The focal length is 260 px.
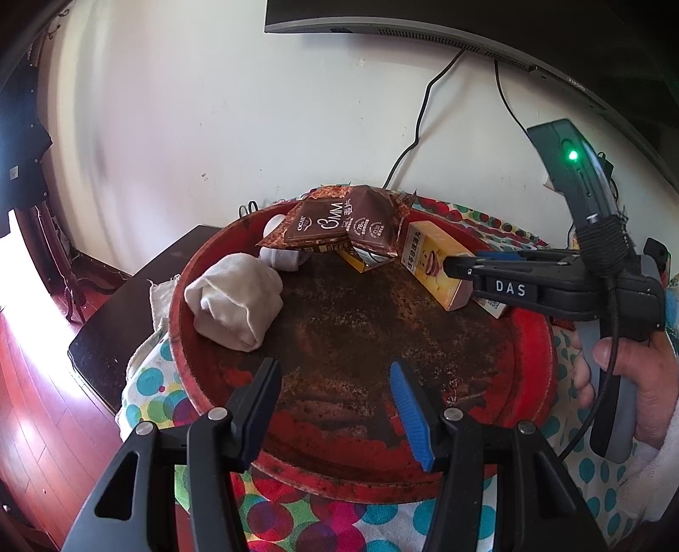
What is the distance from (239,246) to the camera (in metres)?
0.252

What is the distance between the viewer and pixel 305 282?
24.7 cm

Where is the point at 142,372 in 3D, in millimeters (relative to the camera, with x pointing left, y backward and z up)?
(147, -152, -60)

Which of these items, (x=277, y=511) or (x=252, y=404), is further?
(x=277, y=511)

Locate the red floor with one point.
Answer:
(38,382)

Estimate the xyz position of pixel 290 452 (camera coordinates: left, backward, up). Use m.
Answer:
(0.025, -0.128, -0.091)

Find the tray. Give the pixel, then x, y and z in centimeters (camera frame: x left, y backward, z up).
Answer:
(532, 339), at (-18.0, -18.5, -4.2)

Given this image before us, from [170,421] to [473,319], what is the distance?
266 millimetres

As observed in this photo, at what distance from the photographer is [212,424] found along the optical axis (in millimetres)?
66

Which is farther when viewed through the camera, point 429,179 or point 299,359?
point 429,179

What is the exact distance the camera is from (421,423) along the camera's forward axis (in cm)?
7.2

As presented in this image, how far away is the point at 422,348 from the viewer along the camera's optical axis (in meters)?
0.196

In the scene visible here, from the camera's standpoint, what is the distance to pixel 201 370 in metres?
0.146

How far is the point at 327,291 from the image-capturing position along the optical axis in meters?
0.239

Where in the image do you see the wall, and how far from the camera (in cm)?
(190, 128), 47.3 cm

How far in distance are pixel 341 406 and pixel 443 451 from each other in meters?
0.101

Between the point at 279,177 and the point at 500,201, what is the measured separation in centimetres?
44.4

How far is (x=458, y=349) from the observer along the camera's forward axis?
0.196 meters

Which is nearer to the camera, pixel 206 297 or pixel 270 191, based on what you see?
pixel 206 297

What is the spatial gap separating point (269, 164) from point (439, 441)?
557 millimetres
